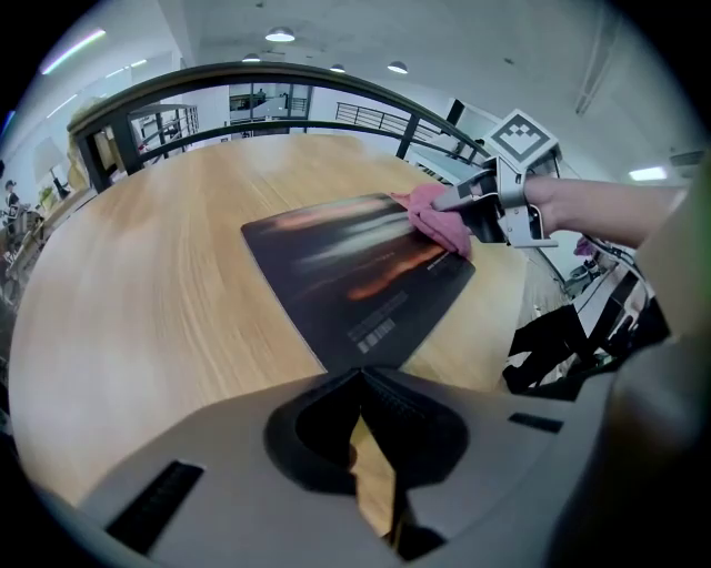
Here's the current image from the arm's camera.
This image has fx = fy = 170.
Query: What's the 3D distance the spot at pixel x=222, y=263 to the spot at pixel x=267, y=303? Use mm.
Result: They're about 64 mm apart.
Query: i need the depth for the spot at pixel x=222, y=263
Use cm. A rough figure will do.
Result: Estimated at 13 cm.
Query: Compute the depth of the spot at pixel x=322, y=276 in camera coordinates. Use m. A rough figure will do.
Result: Approximately 0.14 m.
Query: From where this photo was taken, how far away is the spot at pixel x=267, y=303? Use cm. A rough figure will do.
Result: Around 12 cm.
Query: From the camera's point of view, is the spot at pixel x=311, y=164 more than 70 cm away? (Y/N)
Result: N
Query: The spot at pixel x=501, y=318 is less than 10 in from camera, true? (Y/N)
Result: Y
